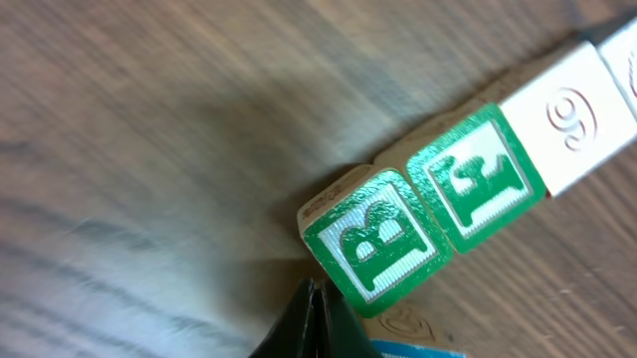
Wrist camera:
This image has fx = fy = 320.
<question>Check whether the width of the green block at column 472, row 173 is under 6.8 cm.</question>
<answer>yes</answer>
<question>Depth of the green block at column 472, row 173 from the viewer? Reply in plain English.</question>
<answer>The green block at column 472, row 173 lies at roughly 8.3 cm from the camera.</answer>
